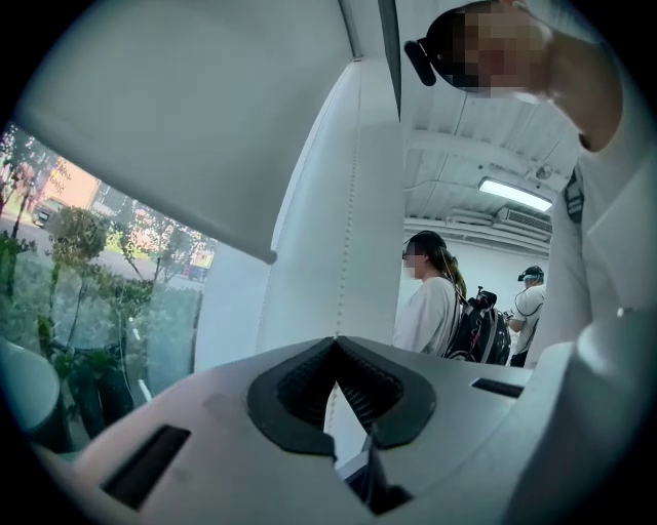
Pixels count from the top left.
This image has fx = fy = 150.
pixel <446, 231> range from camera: 73.5 inches
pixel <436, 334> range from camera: 17.6 inches
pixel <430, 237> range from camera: 23.4 inches
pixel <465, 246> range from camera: 78.4 inches
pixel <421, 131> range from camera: 40.0 inches
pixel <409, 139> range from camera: 41.2 inches
